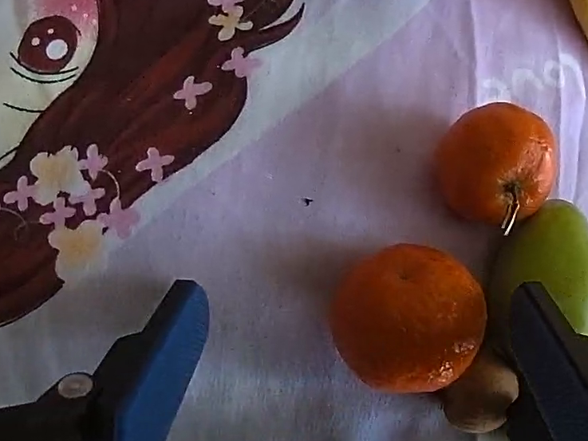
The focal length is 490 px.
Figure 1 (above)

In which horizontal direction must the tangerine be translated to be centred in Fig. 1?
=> Left.
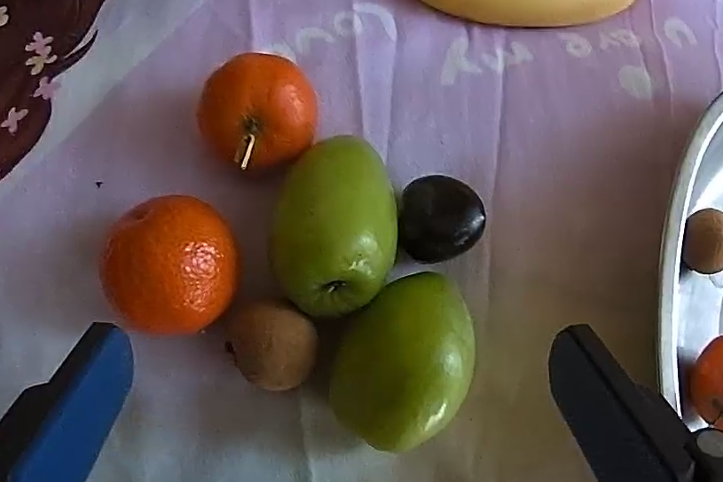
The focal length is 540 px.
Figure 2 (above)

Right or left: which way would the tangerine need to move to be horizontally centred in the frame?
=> Right.
